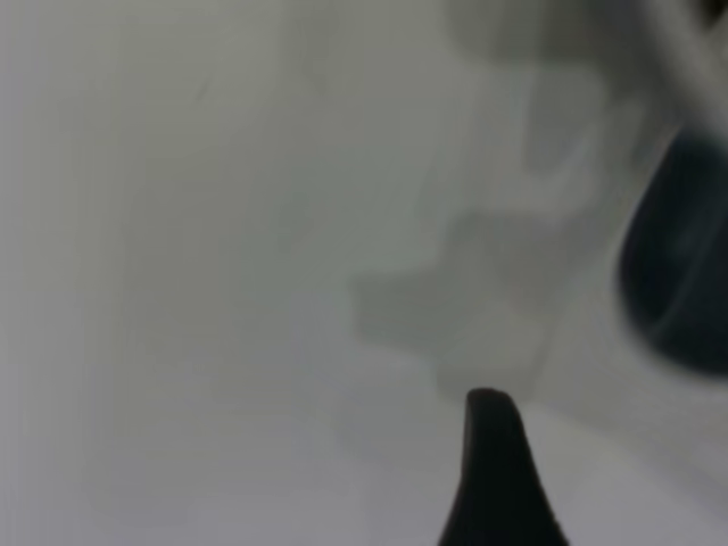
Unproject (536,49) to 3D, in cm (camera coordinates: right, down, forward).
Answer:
(3.8, -5.3, 16.1)

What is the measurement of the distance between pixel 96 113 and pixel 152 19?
1.29 inches

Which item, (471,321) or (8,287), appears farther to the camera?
(8,287)

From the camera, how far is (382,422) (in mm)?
211

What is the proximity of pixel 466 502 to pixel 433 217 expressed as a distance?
0.335ft

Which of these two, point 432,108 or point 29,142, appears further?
point 29,142

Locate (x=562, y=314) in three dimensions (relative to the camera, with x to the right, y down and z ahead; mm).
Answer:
(50, 9, 183)

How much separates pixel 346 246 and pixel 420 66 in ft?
0.170

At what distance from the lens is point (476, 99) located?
0.168 metres

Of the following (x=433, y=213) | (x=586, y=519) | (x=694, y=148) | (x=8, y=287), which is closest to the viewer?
(x=694, y=148)

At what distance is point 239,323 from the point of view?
8.32 inches

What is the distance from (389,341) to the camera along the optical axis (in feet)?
0.656

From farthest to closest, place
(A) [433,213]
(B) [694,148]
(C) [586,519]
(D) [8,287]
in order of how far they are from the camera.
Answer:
(D) [8,287]
(C) [586,519]
(A) [433,213]
(B) [694,148]

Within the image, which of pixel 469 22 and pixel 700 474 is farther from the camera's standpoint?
pixel 700 474

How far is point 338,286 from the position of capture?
0.648 ft

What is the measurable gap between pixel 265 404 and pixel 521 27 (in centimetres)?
13.3

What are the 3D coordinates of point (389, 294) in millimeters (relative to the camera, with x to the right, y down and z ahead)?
(5, 4, 194)

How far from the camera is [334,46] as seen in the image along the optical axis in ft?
0.565

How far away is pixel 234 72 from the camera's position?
0.182 m

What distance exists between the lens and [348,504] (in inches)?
8.92

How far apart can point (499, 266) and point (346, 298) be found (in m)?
0.045

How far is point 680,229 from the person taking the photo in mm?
167

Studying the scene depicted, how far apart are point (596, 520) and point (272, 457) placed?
0.332 feet
